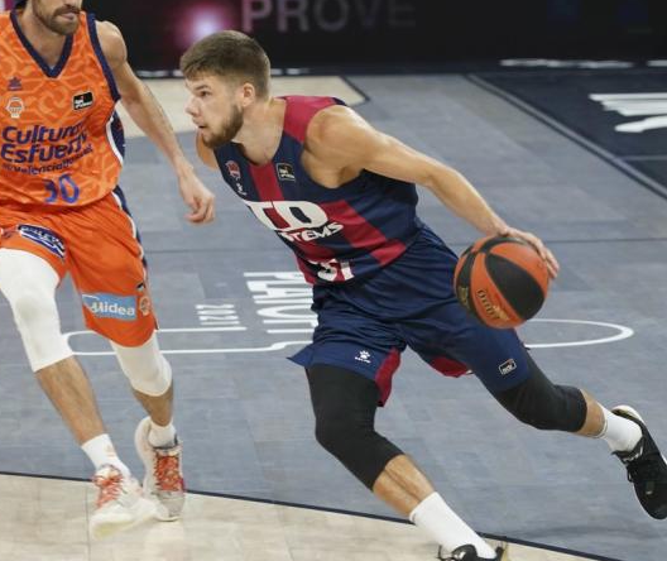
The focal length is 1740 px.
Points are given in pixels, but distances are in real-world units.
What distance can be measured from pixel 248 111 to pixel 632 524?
1966 millimetres

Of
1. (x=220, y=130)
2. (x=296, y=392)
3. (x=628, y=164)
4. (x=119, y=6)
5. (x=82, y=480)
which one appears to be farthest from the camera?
(x=119, y=6)

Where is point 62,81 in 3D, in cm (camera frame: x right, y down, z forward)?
(-95, -70, 608)

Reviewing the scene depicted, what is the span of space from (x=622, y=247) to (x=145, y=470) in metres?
4.85

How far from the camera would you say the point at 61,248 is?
19.7 ft

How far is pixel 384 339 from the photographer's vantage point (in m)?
5.56

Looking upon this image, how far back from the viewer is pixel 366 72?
60.9 feet

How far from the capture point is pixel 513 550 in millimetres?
5740

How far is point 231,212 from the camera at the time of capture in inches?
464

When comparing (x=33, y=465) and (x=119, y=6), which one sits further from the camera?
(x=119, y=6)

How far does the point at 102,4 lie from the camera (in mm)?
18506

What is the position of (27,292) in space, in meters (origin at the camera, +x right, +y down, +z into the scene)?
(-1.00, 0.04, 5.68)

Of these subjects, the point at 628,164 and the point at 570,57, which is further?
the point at 570,57

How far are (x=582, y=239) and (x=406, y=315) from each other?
5.38 meters

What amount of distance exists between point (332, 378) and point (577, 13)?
14304 millimetres

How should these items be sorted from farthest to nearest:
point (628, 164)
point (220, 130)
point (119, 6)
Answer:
point (119, 6), point (628, 164), point (220, 130)

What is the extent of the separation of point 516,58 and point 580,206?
767 cm

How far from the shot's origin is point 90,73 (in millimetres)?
6144

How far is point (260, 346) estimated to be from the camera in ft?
27.8

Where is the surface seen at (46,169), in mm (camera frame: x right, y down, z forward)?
(-1011, -389, 6119)

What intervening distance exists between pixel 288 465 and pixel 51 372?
4.22 feet

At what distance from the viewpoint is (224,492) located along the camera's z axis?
20.9 feet

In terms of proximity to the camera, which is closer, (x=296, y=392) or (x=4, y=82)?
(x=4, y=82)
